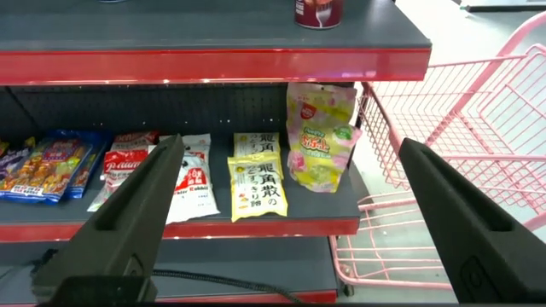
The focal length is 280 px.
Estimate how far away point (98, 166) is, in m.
0.722
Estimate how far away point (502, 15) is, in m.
2.812
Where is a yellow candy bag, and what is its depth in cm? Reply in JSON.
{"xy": [258, 199], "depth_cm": 62.6}
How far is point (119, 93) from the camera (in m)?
0.702
